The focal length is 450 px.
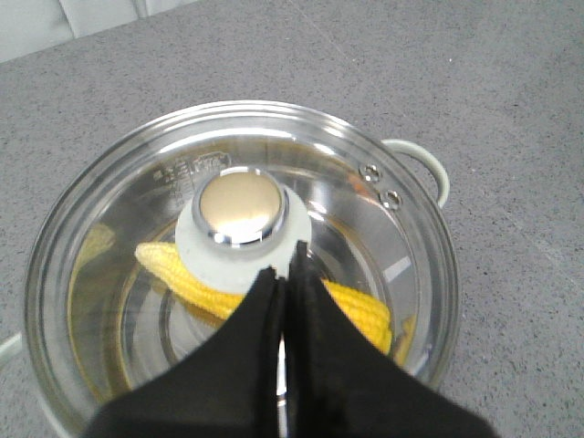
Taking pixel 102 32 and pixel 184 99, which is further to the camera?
pixel 102 32

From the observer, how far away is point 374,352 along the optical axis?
0.080 m

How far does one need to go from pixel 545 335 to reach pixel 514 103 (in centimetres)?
27.9

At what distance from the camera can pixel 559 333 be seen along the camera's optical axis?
379 mm

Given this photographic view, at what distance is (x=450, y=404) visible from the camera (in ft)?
0.201

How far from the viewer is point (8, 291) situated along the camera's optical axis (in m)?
0.384

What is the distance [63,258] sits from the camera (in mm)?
253

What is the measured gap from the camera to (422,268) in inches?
10.53

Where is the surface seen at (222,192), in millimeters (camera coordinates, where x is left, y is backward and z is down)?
(34, -214, -3)

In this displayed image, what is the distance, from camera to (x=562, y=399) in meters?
0.350

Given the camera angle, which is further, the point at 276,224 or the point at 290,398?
the point at 276,224

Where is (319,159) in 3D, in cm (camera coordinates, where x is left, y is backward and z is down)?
(-2.0, -32.5, -2.9)

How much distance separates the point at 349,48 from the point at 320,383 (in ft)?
1.840

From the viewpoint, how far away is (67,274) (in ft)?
0.821

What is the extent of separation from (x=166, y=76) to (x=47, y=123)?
14.1cm

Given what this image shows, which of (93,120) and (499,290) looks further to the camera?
(93,120)

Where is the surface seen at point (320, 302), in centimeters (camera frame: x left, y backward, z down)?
(-0.6, -9.9, 2.3)

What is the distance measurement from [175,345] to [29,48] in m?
0.435

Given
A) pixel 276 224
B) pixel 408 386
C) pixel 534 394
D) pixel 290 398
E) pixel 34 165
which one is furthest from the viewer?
pixel 34 165

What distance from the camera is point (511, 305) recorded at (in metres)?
0.392

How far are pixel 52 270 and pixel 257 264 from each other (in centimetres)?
11.8

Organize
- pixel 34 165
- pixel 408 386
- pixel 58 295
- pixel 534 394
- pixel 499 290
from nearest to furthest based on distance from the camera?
1. pixel 408 386
2. pixel 58 295
3. pixel 534 394
4. pixel 499 290
5. pixel 34 165

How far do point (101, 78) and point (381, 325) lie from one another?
1.435ft
